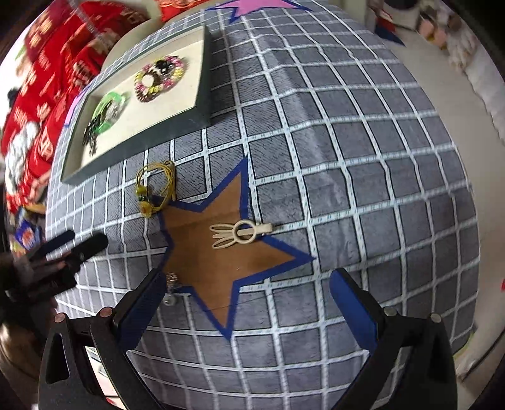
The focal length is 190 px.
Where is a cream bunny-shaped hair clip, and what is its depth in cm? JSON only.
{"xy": [228, 234], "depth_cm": 16.1}
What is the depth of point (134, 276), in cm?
18.4
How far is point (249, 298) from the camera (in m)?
0.15
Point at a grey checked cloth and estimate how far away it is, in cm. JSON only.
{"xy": [356, 171], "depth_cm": 14.1}
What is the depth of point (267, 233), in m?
0.15
